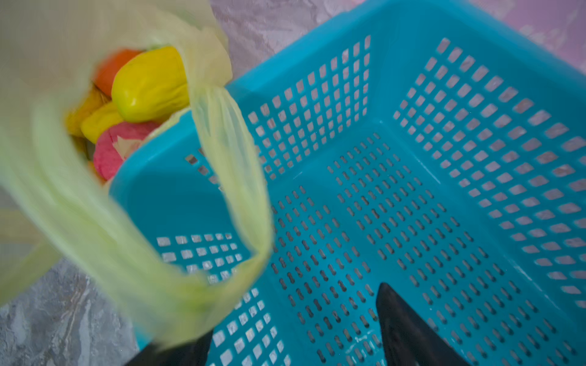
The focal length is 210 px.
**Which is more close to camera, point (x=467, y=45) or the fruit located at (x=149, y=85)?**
Point (x=467, y=45).

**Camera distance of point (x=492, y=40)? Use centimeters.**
About 12.7 centimeters.

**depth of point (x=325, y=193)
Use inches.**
About 8.4 inches.

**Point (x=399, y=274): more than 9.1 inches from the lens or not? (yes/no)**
No.

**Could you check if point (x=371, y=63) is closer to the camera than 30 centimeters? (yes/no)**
Yes.

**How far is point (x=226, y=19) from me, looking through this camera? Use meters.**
About 0.323 meters.

